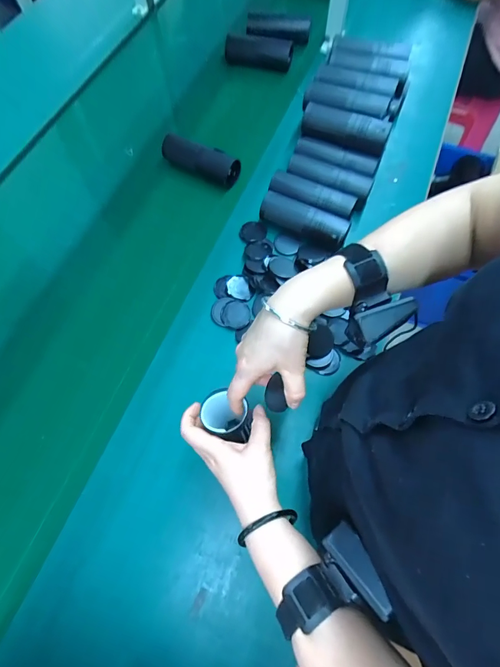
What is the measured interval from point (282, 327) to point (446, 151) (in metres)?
1.283

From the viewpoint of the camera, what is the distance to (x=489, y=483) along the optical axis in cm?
15.5

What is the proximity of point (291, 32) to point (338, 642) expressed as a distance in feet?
4.092

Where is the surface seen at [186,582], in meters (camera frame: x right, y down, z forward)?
(-0.083, 0.325, 0.472)

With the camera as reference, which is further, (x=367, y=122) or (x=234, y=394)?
(x=367, y=122)

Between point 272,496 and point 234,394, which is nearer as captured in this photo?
point 272,496

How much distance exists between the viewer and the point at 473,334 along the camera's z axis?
7.56 inches

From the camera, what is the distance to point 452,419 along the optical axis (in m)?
0.183

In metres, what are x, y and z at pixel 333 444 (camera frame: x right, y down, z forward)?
(0.085, 0.113, 0.368)

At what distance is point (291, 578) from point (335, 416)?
154 millimetres

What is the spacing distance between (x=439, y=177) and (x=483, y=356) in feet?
4.646

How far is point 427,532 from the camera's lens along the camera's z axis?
0.167m

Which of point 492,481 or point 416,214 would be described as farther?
point 416,214

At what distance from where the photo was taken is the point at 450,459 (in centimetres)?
17.2

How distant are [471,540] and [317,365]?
436mm

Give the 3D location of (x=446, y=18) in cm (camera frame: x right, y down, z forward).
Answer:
(59.7, -96.0, 110.2)

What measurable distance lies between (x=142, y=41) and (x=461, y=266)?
3.737ft

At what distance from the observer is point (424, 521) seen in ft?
0.552

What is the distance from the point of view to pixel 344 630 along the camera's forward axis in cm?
27.0

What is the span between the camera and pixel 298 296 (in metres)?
0.344

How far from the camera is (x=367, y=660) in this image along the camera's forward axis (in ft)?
0.843

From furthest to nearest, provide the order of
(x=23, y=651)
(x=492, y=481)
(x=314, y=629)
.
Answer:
1. (x=23, y=651)
2. (x=314, y=629)
3. (x=492, y=481)

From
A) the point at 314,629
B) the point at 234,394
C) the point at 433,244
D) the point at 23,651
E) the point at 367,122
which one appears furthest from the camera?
the point at 367,122
